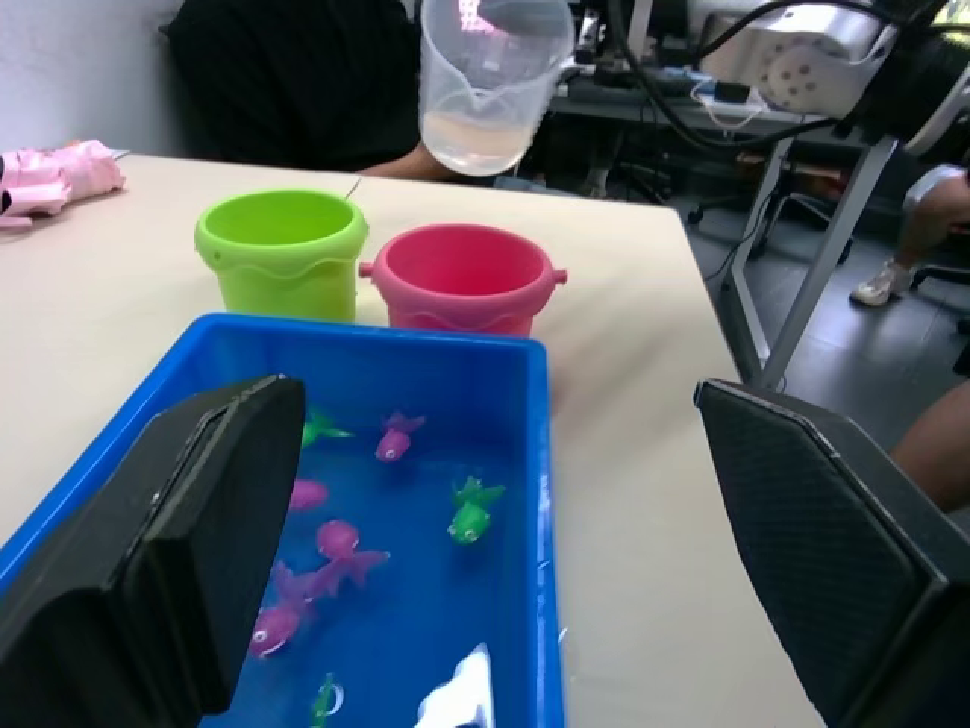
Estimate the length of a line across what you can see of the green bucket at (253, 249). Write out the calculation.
Physical size ≈ 9.8 cm
Endpoints: (195, 244), (355, 258)
Size in pixels = √((355 − 195)² + (258 − 244)²) = 161 px
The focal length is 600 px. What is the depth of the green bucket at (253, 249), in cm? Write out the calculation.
Depth = focal length × physical size ÷ size in pixels = 600 × 9.8 ÷ 161 = 36.5 cm
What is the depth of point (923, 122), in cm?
31.9
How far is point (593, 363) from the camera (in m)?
0.428
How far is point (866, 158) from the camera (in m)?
1.144
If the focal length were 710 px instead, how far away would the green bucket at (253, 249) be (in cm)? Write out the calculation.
Depth = focal length × physical size ÷ size in pixels = 710 × 9.8 ÷ 161 = 43.2 cm
